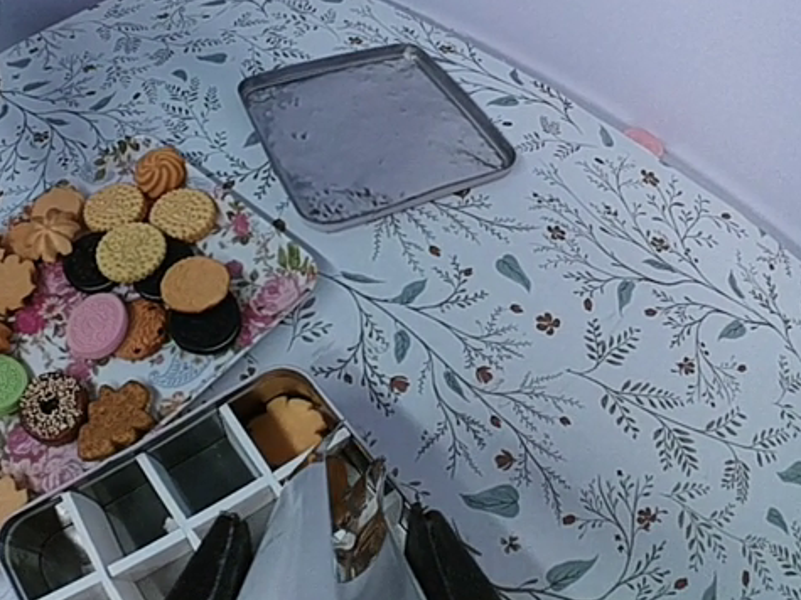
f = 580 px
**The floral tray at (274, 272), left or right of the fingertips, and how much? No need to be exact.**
Left by 32 millimeters.

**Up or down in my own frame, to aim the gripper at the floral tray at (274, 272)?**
Down.

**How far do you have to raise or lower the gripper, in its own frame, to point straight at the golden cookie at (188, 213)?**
Down by 62 millimeters.

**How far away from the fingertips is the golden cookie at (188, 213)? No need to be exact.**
About 324 millimeters.

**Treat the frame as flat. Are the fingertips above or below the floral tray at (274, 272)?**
Below.

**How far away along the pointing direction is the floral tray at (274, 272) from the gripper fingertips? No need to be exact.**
About 273 millimeters.

